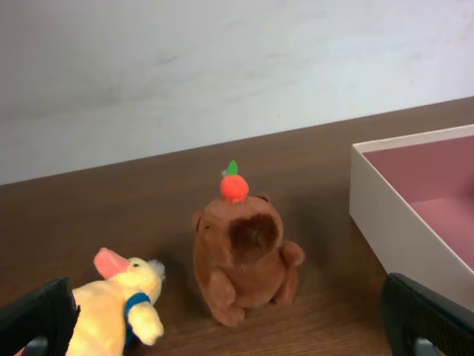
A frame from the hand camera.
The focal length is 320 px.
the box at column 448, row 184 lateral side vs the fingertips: right
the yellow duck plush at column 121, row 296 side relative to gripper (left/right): left
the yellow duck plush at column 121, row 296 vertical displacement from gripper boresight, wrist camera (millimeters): down by 134
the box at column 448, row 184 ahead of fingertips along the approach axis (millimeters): 256
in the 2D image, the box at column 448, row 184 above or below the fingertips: above
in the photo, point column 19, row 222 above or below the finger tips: above
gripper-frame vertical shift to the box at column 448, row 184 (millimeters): down by 94
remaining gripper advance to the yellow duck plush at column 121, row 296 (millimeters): 126
